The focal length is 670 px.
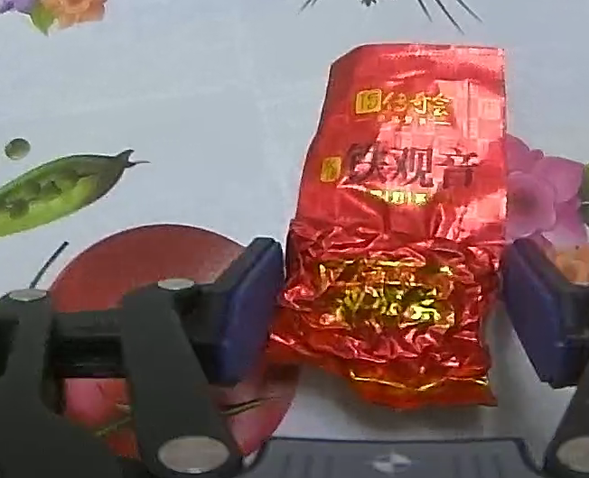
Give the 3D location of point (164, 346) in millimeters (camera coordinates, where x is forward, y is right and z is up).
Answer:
(91, -18, -15)

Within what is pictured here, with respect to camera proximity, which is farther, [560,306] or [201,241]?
[201,241]

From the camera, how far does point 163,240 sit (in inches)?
7.30

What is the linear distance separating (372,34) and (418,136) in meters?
0.06

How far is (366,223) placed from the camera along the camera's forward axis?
0.16 meters

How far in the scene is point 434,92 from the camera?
0.18m

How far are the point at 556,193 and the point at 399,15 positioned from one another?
0.08 metres

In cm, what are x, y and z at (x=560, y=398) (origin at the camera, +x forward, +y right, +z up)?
(16.9, 6.9, -4.5)

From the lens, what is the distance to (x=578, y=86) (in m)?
0.20

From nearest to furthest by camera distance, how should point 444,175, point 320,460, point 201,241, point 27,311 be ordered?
point 320,460 → point 27,311 → point 444,175 → point 201,241

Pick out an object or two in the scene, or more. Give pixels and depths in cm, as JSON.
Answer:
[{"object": "flowered oilcloth", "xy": [181, 54], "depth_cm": 20.7}, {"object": "red foil tea packet", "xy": [411, 198], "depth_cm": 16.2}]

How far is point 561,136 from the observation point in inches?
7.71

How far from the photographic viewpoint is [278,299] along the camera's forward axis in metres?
0.15

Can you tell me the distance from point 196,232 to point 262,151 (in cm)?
3.1

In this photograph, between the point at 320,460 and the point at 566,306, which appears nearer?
the point at 320,460

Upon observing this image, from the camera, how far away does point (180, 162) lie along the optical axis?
19.4 cm

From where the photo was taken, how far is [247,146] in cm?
19.6
